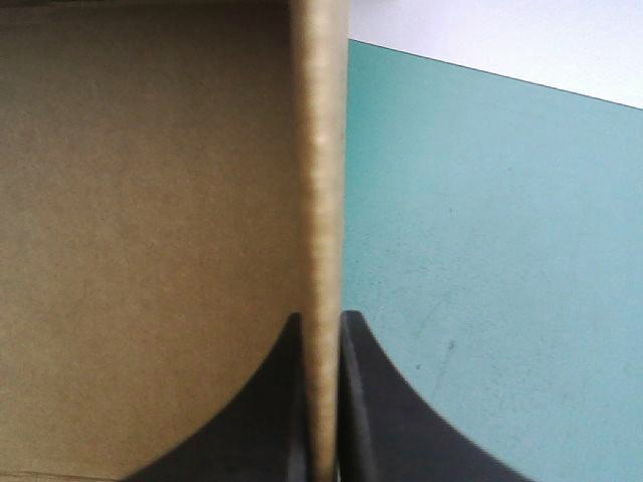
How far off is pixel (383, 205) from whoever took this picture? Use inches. ~21.4in
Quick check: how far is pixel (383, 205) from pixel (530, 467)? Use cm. ~27.6cm
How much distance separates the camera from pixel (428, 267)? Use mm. ~503mm
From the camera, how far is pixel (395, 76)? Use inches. ~25.3in
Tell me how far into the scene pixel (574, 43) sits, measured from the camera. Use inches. ~23.8in
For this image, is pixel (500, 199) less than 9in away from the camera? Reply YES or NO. NO
